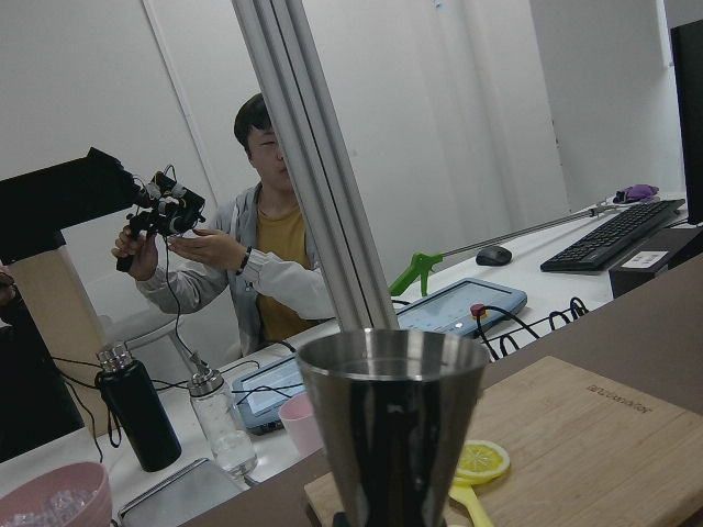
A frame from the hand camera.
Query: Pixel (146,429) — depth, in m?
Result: 0.847 meters
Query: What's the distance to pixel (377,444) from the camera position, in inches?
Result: 5.2 inches
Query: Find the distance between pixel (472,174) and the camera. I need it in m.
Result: 2.683 meters
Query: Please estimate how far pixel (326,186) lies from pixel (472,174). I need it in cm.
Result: 228.9 centimeters
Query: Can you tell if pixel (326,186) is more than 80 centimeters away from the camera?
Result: No
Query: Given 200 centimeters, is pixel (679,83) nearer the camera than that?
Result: Yes
